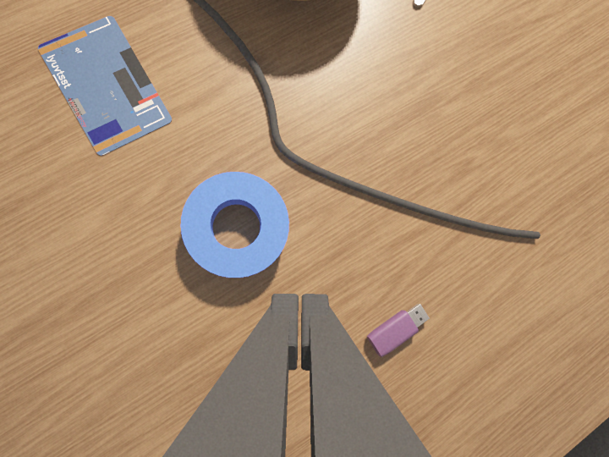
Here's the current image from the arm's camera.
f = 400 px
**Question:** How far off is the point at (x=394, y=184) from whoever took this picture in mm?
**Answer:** 290 mm

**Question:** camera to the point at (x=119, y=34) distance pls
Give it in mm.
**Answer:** 273 mm

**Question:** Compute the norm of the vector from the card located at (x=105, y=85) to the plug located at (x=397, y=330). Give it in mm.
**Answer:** 258 mm

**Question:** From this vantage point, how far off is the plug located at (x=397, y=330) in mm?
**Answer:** 267 mm

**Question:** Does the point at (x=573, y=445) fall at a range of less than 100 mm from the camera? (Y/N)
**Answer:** N

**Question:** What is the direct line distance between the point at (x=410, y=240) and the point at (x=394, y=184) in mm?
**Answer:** 43 mm

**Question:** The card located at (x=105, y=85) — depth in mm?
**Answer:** 267 mm

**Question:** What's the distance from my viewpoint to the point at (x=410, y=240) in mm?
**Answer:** 287 mm

